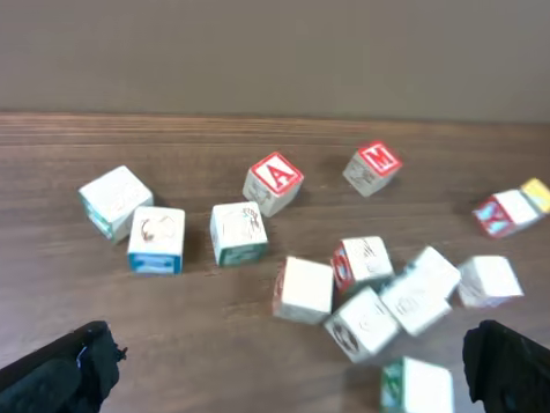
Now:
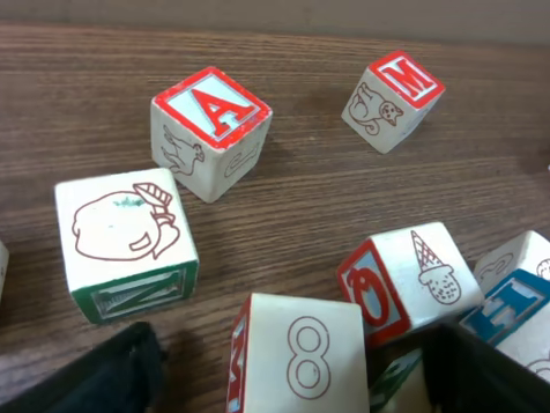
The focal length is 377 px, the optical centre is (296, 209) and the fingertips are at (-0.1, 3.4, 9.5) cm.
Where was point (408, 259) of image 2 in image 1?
[359, 252]
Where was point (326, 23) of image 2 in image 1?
[341, 112]
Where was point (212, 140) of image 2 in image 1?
[274, 190]
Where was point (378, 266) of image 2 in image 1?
[344, 254]
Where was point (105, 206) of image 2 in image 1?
[232, 216]
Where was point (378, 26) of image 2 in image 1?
[375, 113]
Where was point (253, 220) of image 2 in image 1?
[289, 227]
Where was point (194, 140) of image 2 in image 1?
[266, 189]
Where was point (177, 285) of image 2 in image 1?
[256, 253]
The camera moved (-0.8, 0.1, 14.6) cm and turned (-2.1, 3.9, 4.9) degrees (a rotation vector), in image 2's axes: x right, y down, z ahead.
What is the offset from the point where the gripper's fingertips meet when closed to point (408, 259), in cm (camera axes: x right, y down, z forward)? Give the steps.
Match in image 1: (359, 252)
Lens distortion: small
Corrected for the turn = (359, 252) rotated by (2.1, -3.9, -4.9) degrees = (336, 233)
Parallax in x = 336 - 408 = -72 px
Pixels from centre = 336 - 296 = 40 px
Depth = (focal length × move right - pixels from centre × move ahead) / parallax = (377 × (-0.8) - 40 × 14.6) / (-72) = (-301.6 - 584) / (-72) = -885.6 / (-72) = 12.3 cm
Right of the camera = (x - centre x) × depth / focal length = (408 - 296) × 12.3 / 377 = 3.7 cm
Down from the camera = (y - centre y) × depth / focal length = (259 - 209) × 12.3 / 377 = 1.6 cm
Offset = (right, down, depth) - fingertips = (3.7, 1.6, 12.3) - (-0.1, 3.4, 9.5) = (3.8, -1.8, 2.8) cm
Between the fingers? no
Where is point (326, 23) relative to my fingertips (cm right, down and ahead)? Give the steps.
Match in image 1: (341, 112)
Lens distortion: small
Corrected for the turn = (341, 112) rotated by (2.1, -3.9, -4.9) degrees = (306, 95)
Parallax in y = 95 - 23 = 72 px
Pixels from centre = 95 - 209 = -114 px
Depth = (focal length × move down - pixels from centre × move ahead) / parallax = (377 × 0.1 - (-114) × 14.6) / 72 = (37.7 - (-1664.4)) / 72 = 1702.1 / 72 = 23.6 cm
Right of the camera = (x - centre x) × depth / focal length = (326 - 296) × 23.6 / 377 = 1.9 cm
Down from the camera = (y - centre y) × depth / focal length = (23 - 209) × 23.6 / 377 = -11.6 cm
Offset = (right, down, depth) - fingertips = (1.9, -11.6, 23.6) - (-0.1, 3.4, 9.5) = (2.0, -15.0, 14.1) cm
Between the fingers? no
